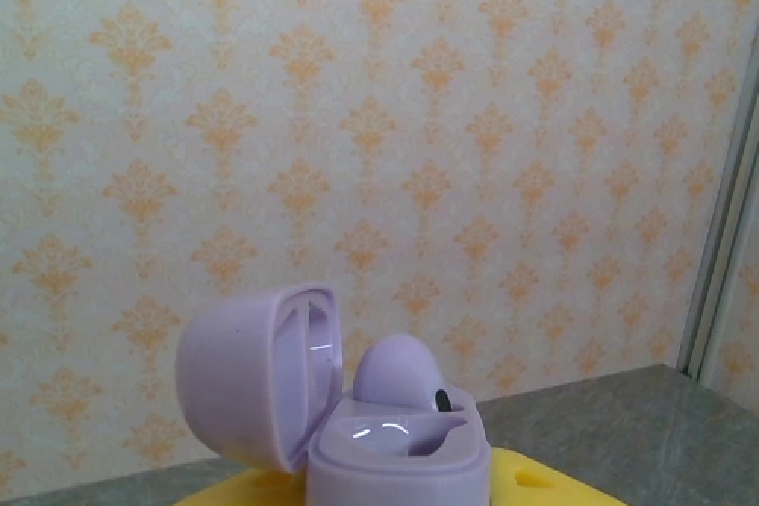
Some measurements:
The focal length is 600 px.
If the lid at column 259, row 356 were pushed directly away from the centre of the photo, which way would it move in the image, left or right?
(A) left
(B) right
A
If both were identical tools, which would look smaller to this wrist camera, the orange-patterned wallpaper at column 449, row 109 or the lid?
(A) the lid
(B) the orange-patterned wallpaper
B
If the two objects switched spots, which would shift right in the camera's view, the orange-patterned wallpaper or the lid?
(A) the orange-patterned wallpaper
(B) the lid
B
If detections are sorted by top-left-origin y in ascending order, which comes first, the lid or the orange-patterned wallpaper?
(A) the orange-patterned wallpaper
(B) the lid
A
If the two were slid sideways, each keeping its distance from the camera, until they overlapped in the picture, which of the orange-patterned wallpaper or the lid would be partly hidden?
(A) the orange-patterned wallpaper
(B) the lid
A
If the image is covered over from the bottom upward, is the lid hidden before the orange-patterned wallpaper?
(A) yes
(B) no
A
